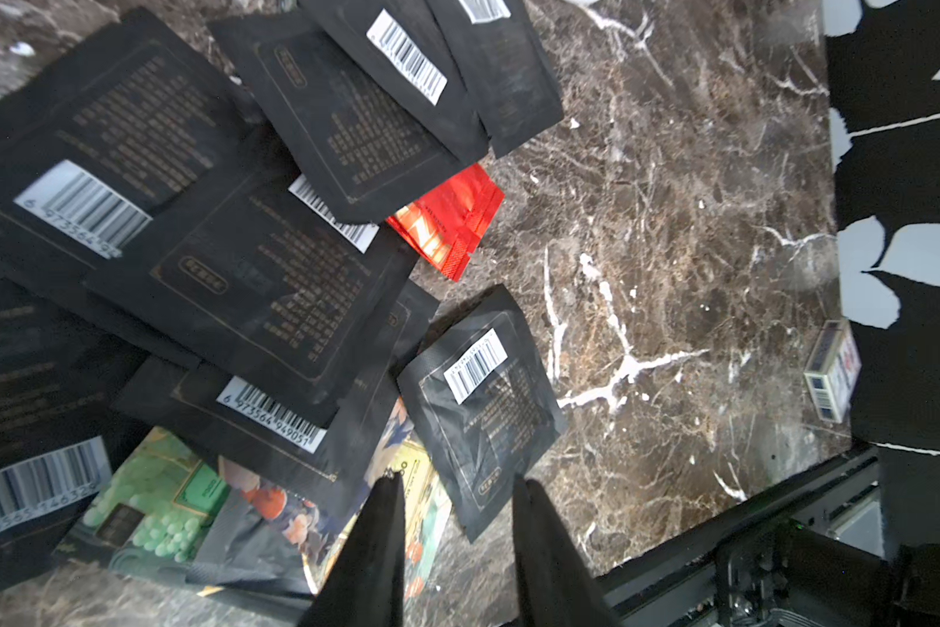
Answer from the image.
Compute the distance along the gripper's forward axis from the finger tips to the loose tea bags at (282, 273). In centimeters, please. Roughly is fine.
Around 6 centimeters forward.

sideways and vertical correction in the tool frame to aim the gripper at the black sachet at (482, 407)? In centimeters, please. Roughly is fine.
Shift 1 centimeter to the right and 5 centimeters down.

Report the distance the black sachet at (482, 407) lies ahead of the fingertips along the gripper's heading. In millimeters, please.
About 79 millimeters, forward only.

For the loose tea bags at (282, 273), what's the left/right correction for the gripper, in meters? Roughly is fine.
My estimate is 0.06 meters to the left.

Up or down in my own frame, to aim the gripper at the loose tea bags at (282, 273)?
You'd move up.

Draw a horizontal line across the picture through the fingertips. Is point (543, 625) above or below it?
In the picture, point (543, 625) is below the fingertips.

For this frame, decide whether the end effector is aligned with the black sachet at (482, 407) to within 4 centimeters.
no

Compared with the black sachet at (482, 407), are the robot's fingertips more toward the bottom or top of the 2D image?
The robot's fingertips are closer to the bottom edge than the black sachet at (482, 407).

